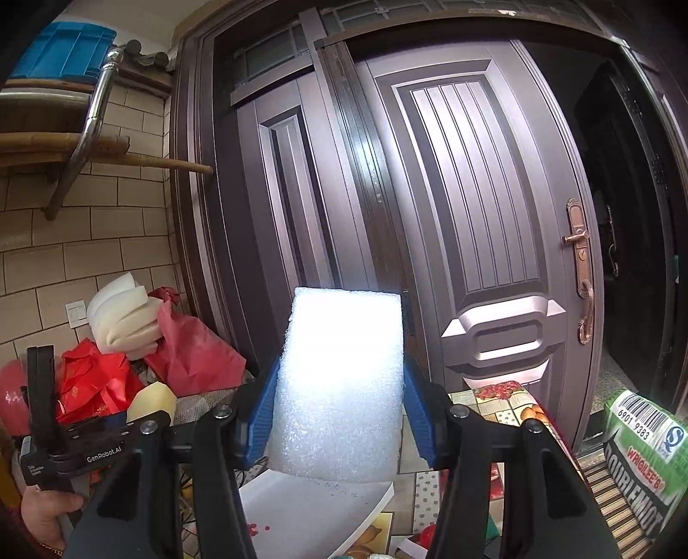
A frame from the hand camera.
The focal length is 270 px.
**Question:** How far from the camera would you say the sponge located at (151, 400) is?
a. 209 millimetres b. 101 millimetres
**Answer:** a. 209 millimetres

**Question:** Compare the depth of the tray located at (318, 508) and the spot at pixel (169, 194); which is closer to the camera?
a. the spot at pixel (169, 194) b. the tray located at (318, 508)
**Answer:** b. the tray located at (318, 508)

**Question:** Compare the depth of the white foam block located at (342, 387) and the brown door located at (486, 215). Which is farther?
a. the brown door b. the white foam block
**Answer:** a. the brown door

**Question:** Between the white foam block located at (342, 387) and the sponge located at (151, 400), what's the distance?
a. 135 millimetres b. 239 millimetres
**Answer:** b. 239 millimetres

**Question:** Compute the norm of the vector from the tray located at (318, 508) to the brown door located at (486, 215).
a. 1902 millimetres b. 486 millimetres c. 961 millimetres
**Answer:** c. 961 millimetres

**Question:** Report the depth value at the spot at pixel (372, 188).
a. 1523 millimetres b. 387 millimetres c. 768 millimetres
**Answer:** c. 768 millimetres

